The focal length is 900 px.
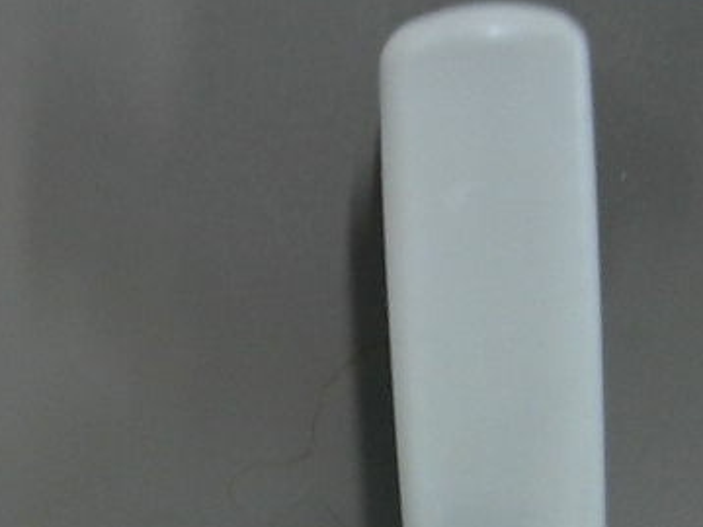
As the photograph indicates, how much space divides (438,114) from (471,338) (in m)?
0.044

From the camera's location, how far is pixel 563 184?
0.173 metres

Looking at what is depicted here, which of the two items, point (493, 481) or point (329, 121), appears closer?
point (493, 481)

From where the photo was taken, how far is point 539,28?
169 millimetres

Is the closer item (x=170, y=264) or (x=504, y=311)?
(x=504, y=311)

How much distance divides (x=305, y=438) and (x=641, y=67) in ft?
0.402

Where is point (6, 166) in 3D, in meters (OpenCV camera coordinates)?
(-0.088, -0.025, 0.225)

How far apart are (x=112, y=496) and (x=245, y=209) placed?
0.085 meters

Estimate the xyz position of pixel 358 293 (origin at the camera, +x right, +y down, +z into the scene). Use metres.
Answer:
(0.002, 0.008, 0.229)

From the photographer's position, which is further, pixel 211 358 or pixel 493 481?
pixel 211 358

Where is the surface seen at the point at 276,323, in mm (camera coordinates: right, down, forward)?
(-19, 15, 230)

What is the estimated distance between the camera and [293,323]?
0.754ft

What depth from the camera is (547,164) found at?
17.2 centimetres

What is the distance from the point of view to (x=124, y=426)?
9.21 inches

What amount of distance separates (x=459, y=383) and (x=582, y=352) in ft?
0.080

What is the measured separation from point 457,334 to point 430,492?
32mm

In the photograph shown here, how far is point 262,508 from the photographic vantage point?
0.236m

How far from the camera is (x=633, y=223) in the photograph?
0.740 ft

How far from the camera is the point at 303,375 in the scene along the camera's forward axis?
0.760 feet

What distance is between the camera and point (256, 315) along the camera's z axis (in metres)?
0.230
